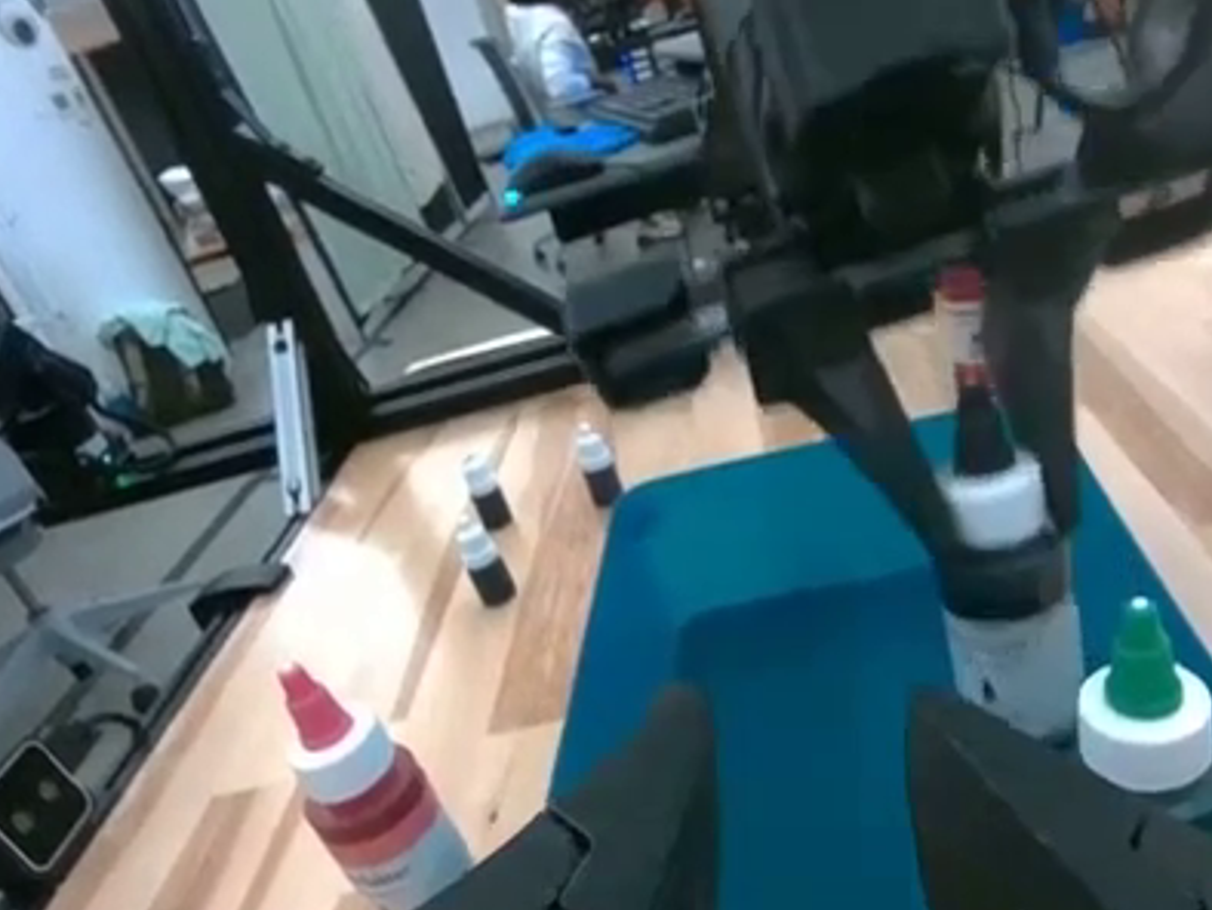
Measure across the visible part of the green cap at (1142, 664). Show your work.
Real size: about 2.5 cm
Edge pixels: (1142, 597), (1142, 717)
Size in pixels = 717 - 597 = 120 px
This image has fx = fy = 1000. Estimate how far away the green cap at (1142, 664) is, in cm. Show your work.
Distance from the camera = focal length * real size / size in pixels = 1000 * 2.5 / 120 = 20.8 cm
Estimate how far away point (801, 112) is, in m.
0.23
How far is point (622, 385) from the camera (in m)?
0.28
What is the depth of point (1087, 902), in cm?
6.4
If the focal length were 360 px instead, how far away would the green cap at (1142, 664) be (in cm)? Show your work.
Distance from the camera = focal length * real size / size in pixels = 360 * 2.5 / 120 = 7.5 cm
